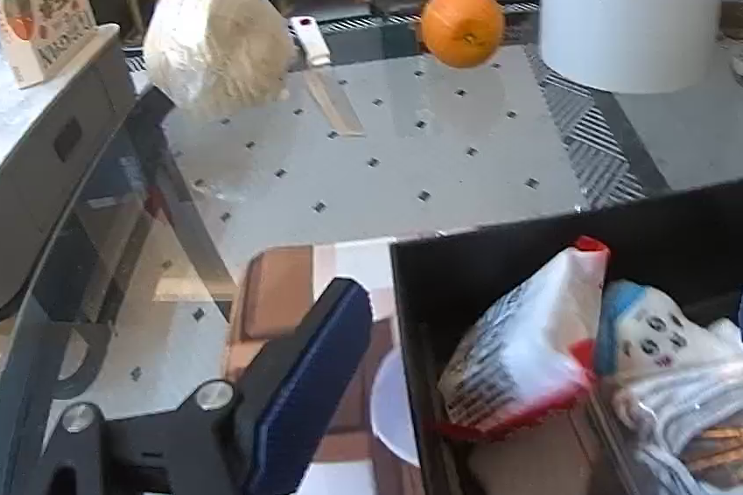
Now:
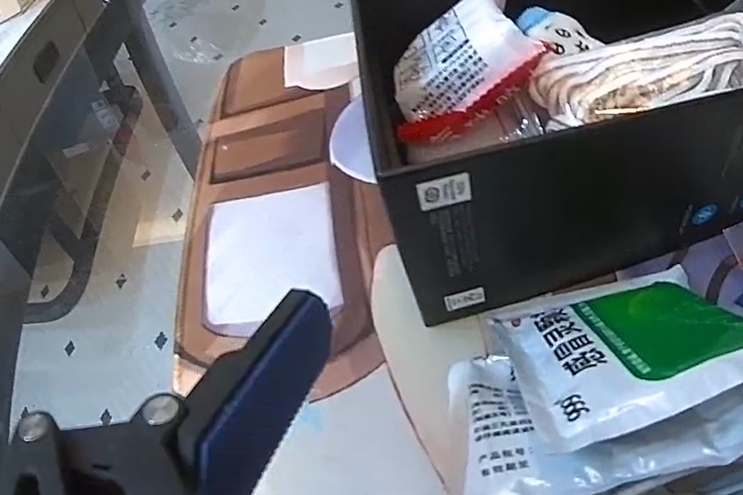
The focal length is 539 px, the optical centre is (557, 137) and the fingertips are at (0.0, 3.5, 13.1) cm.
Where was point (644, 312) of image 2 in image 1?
out of view
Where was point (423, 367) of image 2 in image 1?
out of view
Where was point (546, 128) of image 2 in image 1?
[635, 456]
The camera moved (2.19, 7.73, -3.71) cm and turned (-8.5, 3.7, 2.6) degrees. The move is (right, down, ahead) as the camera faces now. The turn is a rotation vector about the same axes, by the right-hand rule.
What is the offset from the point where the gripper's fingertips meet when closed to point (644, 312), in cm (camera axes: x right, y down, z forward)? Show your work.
In image 1: out of view, so can't triangulate
Estimated depth ≈ 14.4 cm
Right of the camera ≈ 2.4 cm
Down from the camera ≈ 4.9 cm
From the fingertips = (right, down, depth) - fingertips = (2.4, 4.9, 14.4) - (0.0, 3.5, 13.1) = (2.4, 1.4, 1.3) cm
Between the fingers? maybe
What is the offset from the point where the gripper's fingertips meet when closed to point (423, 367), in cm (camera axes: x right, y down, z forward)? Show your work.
In image 1: out of view, so can't triangulate
Estimated depth ≈ 15.6 cm
Right of the camera ≈ -4.3 cm
Down from the camera ≈ 7.3 cm
From the fingertips = (right, down, depth) - fingertips = (-4.3, 7.3, 15.6) - (0.0, 3.5, 13.1) = (-4.3, 3.8, 2.5) cm
Between the fingers? no
